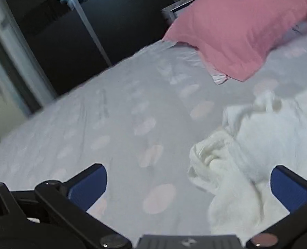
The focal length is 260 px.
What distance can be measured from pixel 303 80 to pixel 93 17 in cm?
187.6

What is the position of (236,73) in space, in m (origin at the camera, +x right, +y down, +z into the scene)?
(0.189, -0.117, 0.556)

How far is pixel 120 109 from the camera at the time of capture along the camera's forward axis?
0.67m

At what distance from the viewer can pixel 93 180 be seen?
120mm

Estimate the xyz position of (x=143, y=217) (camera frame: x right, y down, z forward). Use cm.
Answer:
(-1.8, 14.1, 37.3)

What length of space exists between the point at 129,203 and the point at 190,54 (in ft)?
1.66

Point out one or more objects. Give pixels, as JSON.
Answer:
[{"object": "white garment", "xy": [297, 145]}]

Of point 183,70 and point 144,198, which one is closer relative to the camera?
point 144,198

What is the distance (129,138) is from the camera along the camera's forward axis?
1.806ft

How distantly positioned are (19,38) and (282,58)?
91.04 inches

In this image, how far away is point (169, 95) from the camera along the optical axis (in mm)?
614

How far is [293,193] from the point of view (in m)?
0.10

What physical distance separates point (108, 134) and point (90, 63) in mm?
1703

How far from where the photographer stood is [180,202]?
1.191ft

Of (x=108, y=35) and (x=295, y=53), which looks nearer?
(x=295, y=53)

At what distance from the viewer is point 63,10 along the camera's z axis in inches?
75.25

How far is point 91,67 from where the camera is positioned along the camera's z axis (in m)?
2.17
